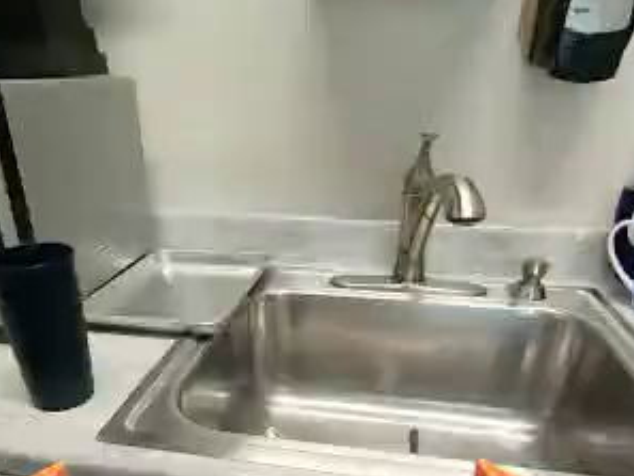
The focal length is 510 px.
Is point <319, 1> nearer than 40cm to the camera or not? No.
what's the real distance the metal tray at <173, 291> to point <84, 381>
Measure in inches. 13.3in.
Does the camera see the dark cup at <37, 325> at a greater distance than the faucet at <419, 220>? No.
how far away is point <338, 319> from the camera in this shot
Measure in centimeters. 86.5cm.
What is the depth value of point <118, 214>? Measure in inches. 33.5in.
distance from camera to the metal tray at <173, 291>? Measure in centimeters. 85.0cm.
